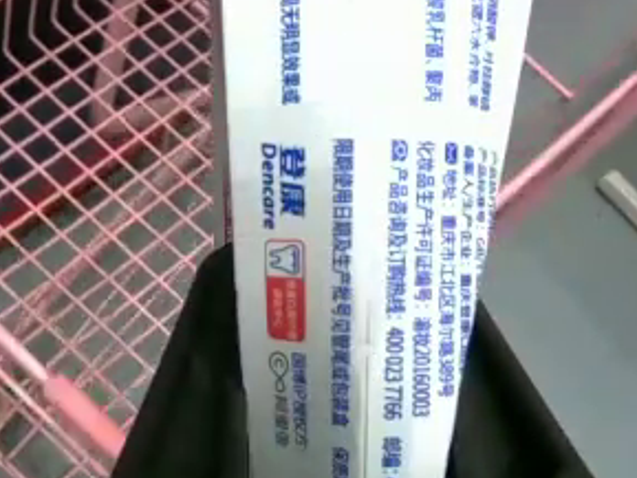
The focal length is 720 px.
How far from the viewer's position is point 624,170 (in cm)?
149.3

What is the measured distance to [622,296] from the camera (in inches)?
54.20

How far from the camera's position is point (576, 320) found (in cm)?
132.5

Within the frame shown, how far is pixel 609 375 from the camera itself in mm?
1300

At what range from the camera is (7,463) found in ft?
2.77

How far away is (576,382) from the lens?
1.27m

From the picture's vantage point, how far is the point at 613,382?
129.8cm

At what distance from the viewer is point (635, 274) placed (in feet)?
4.62

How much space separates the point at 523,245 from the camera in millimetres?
1352
